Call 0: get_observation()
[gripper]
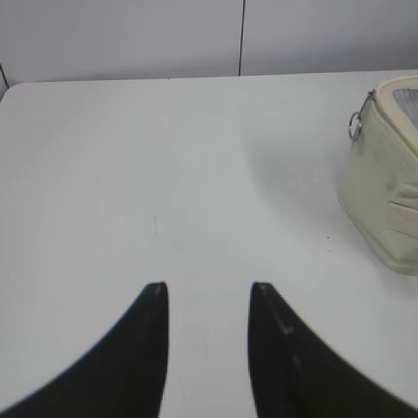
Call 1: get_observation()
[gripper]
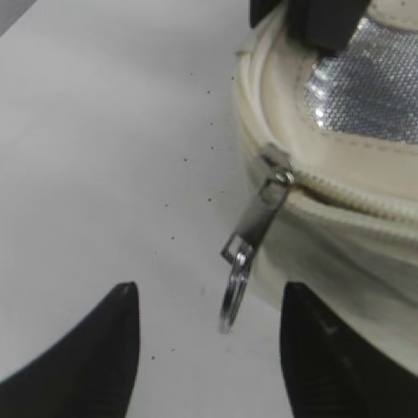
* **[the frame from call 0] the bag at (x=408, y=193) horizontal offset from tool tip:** 18.3 centimeters right
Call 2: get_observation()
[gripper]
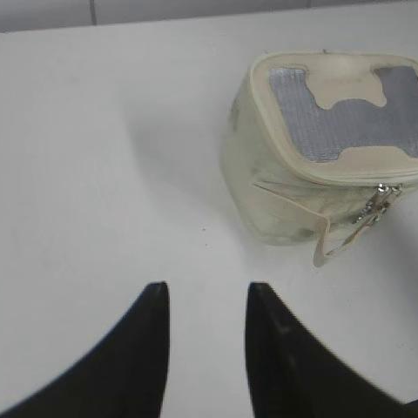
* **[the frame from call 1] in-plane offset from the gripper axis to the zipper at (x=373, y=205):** 4.0 centimeters right; 3.6 centimeters up
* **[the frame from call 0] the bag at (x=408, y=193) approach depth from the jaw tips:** 26.3 centimeters
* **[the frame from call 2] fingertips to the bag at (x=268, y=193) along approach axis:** 28.0 centimeters
